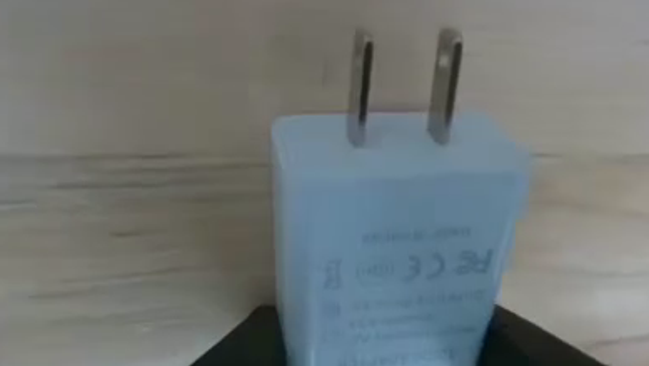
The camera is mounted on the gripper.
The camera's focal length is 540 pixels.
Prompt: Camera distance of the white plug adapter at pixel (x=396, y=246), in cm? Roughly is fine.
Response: around 8cm

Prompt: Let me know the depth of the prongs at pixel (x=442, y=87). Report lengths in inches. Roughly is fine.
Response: around 3in

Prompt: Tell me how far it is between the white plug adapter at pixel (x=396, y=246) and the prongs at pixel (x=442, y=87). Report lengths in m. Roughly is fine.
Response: around 0.02m

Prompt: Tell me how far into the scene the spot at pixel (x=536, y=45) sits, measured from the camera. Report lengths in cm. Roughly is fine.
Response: around 8cm

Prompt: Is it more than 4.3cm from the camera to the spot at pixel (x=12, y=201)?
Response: yep

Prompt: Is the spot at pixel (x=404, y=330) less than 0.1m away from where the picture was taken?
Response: yep

